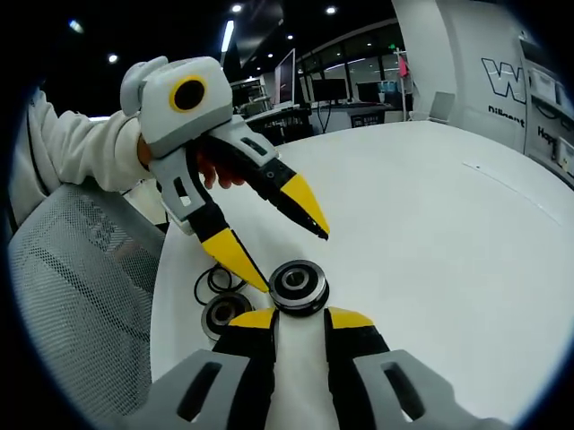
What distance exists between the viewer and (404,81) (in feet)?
5.307

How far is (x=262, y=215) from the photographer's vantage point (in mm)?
244

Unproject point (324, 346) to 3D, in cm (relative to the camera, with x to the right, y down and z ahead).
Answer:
(1.8, 8.1, 10.2)

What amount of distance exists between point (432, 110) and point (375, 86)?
1.039 metres

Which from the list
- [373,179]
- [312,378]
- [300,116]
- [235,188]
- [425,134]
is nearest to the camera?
[312,378]

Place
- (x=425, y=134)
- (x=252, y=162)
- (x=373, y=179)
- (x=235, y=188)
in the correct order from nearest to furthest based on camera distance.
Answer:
(x=252, y=162) → (x=373, y=179) → (x=235, y=188) → (x=425, y=134)

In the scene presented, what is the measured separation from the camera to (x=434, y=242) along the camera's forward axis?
147 millimetres

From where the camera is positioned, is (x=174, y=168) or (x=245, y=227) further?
(x=245, y=227)

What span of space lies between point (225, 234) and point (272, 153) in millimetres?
71

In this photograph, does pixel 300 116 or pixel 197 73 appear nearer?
pixel 197 73

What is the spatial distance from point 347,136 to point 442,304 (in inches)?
21.58

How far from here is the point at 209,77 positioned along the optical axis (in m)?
0.095

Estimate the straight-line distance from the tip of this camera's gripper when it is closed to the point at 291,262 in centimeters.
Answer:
3.5

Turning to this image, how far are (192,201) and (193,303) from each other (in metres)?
0.099

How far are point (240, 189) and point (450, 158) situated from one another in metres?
0.458

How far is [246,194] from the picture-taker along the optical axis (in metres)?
0.310

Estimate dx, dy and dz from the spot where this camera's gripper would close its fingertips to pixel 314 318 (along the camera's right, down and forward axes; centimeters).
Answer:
(0.9, 0.7, -0.5)

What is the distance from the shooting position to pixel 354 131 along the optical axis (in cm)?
59.0

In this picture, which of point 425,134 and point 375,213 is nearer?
point 375,213

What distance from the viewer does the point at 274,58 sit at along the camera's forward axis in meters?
3.357

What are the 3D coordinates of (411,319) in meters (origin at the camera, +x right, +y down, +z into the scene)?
(0.079, 0.068, 0.100)

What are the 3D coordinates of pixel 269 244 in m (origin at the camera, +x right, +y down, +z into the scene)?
(-0.027, 0.025, 0.196)

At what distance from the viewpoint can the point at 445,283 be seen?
0.111 metres

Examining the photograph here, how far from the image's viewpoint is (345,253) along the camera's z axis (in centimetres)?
16.4

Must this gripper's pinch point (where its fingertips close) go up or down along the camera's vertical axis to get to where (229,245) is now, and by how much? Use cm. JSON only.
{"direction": "up", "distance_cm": 4.6}

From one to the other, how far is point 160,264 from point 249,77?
5.159 meters

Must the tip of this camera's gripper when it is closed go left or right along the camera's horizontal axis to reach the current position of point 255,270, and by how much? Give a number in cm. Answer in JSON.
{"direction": "left", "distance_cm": 2.8}
